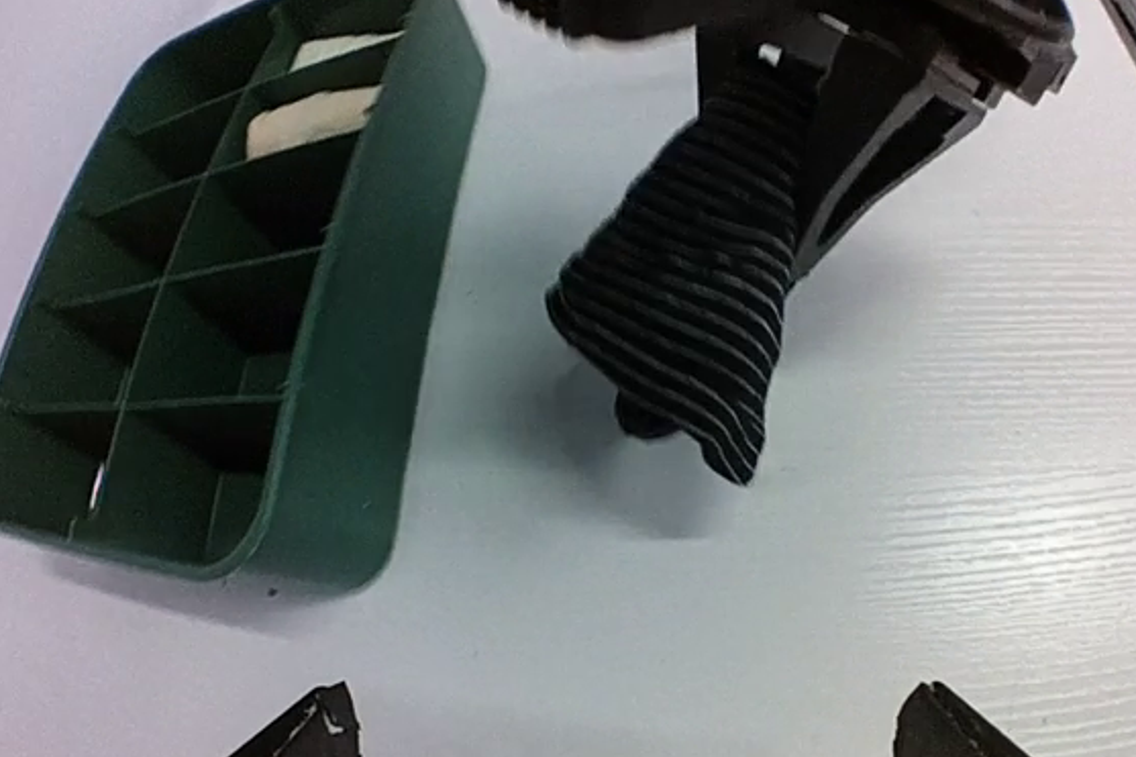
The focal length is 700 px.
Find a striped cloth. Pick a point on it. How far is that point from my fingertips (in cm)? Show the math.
Where the fingertips would meet: pixel (627, 736), depth ≈ 9.3 cm
Striped cloth: pixel (674, 292), depth ≈ 17.1 cm
Ahead = object depth - fingertip depth = 17.1 - 9.3 = 7.8 cm
Right of the fingertips ≈ 1.1 cm
Down from the fingertips ≈ -7.4 cm
Straight-line distance = √(ahead² + right² + down²) = √(7.8² + 1.1² + (-7.4)²) = 10.8 cm
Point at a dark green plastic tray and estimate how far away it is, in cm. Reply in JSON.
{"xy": [211, 368], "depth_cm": 28.5}
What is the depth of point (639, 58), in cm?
33.1
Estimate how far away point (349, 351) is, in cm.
22.4
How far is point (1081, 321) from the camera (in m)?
0.223
